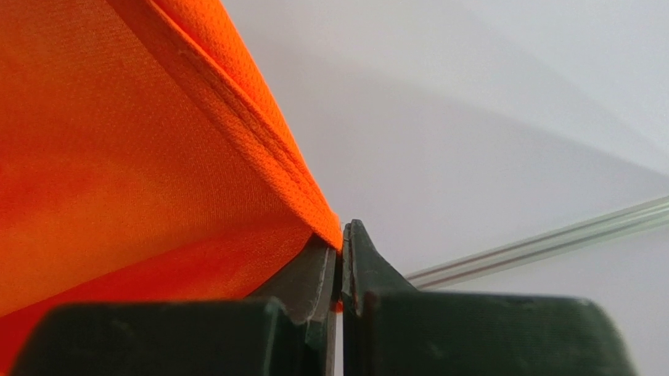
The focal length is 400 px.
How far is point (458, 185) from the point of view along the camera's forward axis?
0.693m

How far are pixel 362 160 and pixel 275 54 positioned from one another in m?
0.228

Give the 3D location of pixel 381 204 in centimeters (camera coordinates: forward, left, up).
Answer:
(73.1, -8.8, -3.0)

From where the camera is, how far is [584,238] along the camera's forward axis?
0.684m

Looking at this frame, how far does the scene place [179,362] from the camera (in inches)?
1.23

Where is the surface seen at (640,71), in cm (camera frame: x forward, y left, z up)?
(58.4, -46.3, 17.6)

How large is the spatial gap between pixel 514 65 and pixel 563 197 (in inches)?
9.81

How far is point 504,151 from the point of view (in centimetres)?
65.4

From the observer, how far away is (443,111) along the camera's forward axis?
25.05 inches

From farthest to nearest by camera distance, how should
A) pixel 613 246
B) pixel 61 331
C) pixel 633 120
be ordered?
pixel 613 246 > pixel 633 120 > pixel 61 331

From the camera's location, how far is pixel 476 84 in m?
0.614

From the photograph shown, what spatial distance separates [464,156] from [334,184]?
23.1cm

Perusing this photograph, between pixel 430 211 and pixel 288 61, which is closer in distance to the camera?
pixel 288 61

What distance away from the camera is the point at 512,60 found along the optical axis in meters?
0.596

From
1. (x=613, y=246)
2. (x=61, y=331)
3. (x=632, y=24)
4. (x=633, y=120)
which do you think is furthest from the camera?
(x=613, y=246)

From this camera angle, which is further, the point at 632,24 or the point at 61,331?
the point at 632,24

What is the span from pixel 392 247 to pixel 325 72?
1.172 feet

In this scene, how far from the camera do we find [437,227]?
29.18 inches

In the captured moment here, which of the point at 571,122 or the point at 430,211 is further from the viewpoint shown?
the point at 430,211

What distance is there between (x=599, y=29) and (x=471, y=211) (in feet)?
1.125

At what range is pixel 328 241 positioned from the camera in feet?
0.370

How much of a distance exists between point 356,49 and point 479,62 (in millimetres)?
190

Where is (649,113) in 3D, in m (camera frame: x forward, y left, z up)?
(0.604, -0.490, 0.116)
